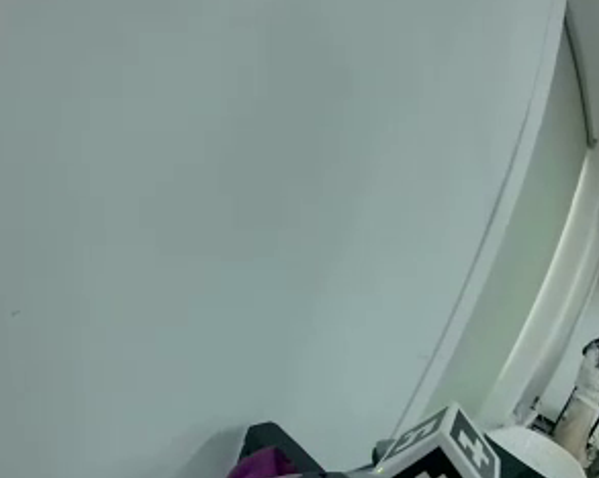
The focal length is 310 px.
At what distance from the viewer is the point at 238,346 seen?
0.967ft

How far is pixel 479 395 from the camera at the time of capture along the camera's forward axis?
1.501 meters

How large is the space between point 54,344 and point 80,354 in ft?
0.075

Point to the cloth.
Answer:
(264,468)

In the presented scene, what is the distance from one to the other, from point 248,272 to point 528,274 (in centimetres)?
167.6

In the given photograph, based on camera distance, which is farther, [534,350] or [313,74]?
[534,350]

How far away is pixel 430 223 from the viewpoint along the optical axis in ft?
1.438

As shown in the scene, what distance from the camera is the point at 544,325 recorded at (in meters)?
1.626

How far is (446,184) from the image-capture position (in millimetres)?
441

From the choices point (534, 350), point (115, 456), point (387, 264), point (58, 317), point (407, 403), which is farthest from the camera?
point (534, 350)

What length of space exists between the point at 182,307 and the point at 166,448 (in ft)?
0.528

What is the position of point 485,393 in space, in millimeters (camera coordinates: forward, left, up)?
(1604, -1210, -938)

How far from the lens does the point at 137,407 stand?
0.242 m

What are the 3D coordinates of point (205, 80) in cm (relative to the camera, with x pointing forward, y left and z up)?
(23.7, 7.2, 12.5)

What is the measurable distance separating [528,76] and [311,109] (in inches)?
21.72

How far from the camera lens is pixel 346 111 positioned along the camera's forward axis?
0.316 m

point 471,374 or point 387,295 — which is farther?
point 471,374

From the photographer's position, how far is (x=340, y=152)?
321 mm
